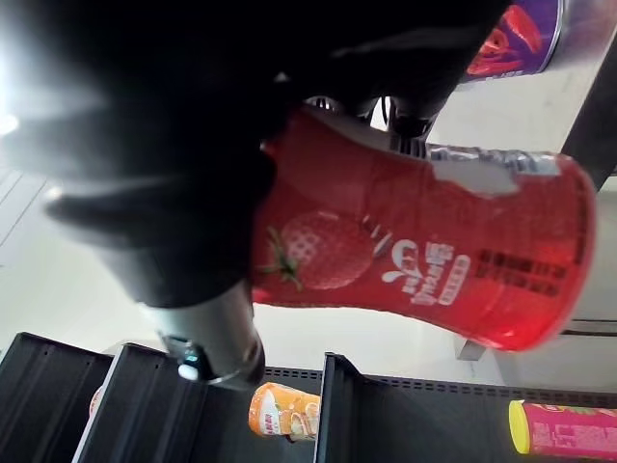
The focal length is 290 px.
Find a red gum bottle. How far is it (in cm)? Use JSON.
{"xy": [425, 256], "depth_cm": 7.7}
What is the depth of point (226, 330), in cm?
7.8
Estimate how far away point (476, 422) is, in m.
0.671
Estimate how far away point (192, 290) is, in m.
0.069
